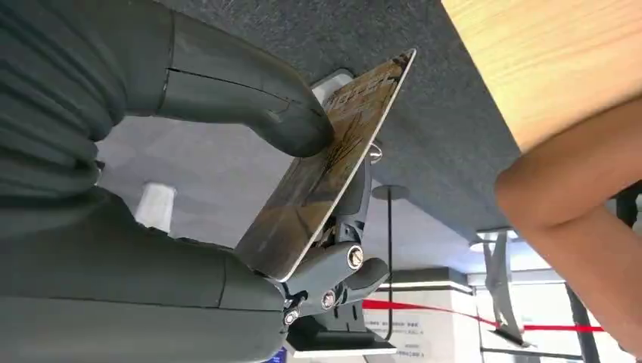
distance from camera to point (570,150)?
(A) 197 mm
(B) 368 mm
B
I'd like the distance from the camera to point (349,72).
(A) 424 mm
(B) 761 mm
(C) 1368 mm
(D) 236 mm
C
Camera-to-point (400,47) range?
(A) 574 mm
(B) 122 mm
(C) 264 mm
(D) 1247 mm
D
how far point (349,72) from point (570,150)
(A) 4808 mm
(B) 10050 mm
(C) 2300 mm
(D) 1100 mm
D
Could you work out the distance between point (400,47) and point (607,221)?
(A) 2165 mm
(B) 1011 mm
B
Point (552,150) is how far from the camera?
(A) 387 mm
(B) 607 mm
A
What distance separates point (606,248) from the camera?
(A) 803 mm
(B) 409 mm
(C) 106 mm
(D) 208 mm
B
